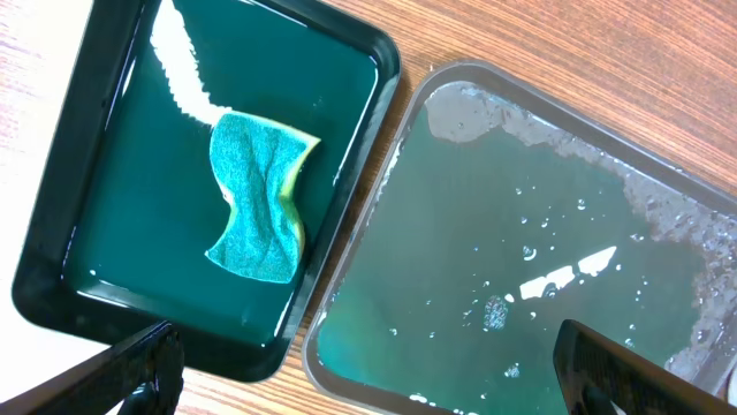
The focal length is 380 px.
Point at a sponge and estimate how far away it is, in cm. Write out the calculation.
Pixel: (259, 149)
Opposite edges: (245, 277), (267, 118)
Size in the image = sqrt((267 - 245)^2 + (277 - 118)^2) = 161 px
Physical size ≈ 11.3 cm
Distance = focal length * physical size / size in the image = 380 * 11.3 / 161 = 26.7 cm
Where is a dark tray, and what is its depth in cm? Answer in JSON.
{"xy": [297, 65], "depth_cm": 27.6}
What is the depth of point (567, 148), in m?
0.314
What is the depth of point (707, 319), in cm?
36.7
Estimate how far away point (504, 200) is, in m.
0.316
